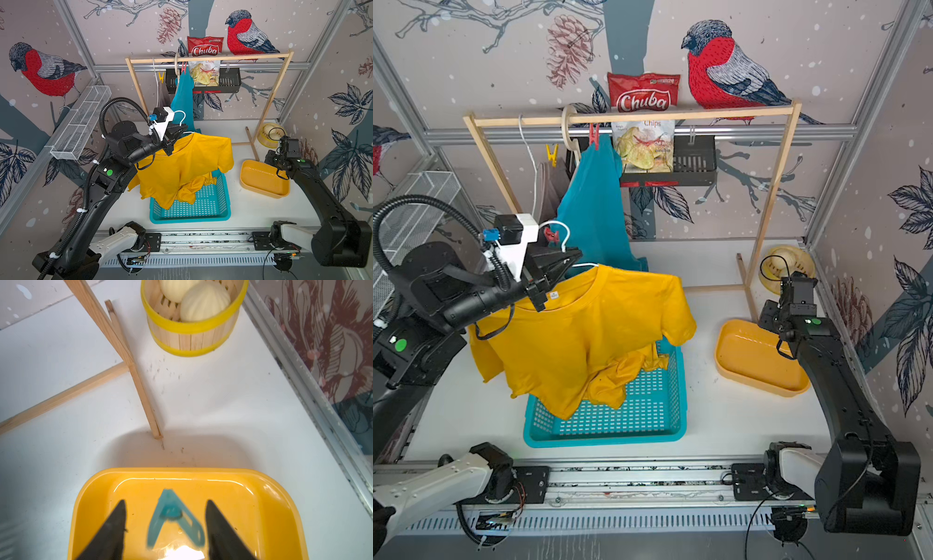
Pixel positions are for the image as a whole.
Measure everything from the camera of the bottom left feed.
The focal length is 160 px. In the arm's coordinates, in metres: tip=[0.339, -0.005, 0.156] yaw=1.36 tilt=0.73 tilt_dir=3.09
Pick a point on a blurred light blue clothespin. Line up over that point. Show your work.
Blurred light blue clothespin: at (167, 508)
Spot straight below the gripper: (178, 481)
Error right in the image ~ -0.016 m
Error up in the image ~ -0.036 m
Image right, in the arm's axes = (cos(yaw), sin(yaw)) = (cos(1.36), sin(1.36)) = (0.209, 0.978)
Image up, in the arm's axes = (-sin(yaw), cos(yaw)) = (-0.978, 0.209)
Move = error right * image right + error up * image up = -0.016 * (0.209, 0.978) + (-0.036) * (-0.978, 0.209) = (0.032, -0.023) m
Goal = tip + move = (0.339, -0.005) + (0.032, -0.023) = (0.371, -0.028) m
Length of the move = sqrt(0.032**2 + (-0.023)**2) = 0.039 m
Lined up before moving (within 0.02 m)? 0.039 >= 0.02, so no
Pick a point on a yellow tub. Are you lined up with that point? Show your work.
Yellow tub: at (181, 472)
Spot straight below the gripper: (178, 481)
Error right in the image ~ 0.008 m
Error up in the image ~ 0.015 m
Image right, in the arm's axes = (cos(yaw), sin(yaw)) = (cos(1.36), sin(1.36)) = (0.209, 0.978)
Image up, in the arm's axes = (-sin(yaw), cos(yaw)) = (-0.978, 0.209)
Move = error right * image right + error up * image up = 0.008 * (0.209, 0.978) + 0.015 * (-0.978, 0.209) = (-0.013, 0.011) m
Goal = tip + move = (0.339, -0.005) + (-0.013, 0.011) = (0.326, 0.006) m
Length of the move = sqrt((-0.013)**2 + 0.011**2) = 0.017 m
Lined up (within 0.02 m)? 0.017 < 0.02, so yes
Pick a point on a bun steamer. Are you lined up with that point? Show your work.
Bun steamer: at (193, 328)
Spot straight below the gripper: (178, 481)
Error right in the image ~ 0.027 m
Error up in the image ~ 0.198 m
Image right, in the arm's axes = (cos(yaw), sin(yaw)) = (cos(1.36), sin(1.36)) = (0.209, 0.978)
Image up, in the arm's axes = (-sin(yaw), cos(yaw)) = (-0.978, 0.209)
Move = error right * image right + error up * image up = 0.027 * (0.209, 0.978) + 0.198 * (-0.978, 0.209) = (-0.188, 0.068) m
Goal = tip + move = (0.339, -0.005) + (-0.188, 0.068) = (0.151, 0.063) m
Length of the move = sqrt((-0.188)**2 + 0.068**2) = 0.200 m
Lined up (within 0.02 m)? 0.200 >= 0.02, so no
